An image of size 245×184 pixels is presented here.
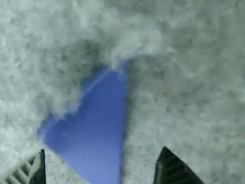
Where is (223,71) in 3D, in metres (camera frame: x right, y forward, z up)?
(0.037, 0.127, 0.007)

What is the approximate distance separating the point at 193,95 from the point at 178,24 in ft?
0.091

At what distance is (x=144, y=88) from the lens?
12.5 centimetres

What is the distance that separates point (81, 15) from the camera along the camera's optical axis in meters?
0.113

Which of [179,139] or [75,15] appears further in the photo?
[179,139]

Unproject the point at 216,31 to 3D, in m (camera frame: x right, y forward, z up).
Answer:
(0.033, 0.122, 0.021)

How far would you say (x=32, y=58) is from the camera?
116 mm

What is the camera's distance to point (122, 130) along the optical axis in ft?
0.420

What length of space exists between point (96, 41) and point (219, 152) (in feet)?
0.229

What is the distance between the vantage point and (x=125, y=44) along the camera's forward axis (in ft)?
0.390

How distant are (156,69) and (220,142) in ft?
0.138

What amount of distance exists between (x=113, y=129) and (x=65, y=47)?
3.7 centimetres

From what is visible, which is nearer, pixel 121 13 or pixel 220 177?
pixel 121 13

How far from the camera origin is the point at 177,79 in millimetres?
126

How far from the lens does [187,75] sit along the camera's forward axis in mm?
126

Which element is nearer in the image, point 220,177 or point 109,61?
point 109,61

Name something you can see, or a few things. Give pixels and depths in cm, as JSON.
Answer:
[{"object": "dark blue triangle", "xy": [93, 134], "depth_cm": 12.7}]

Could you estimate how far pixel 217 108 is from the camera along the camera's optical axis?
13.2 cm
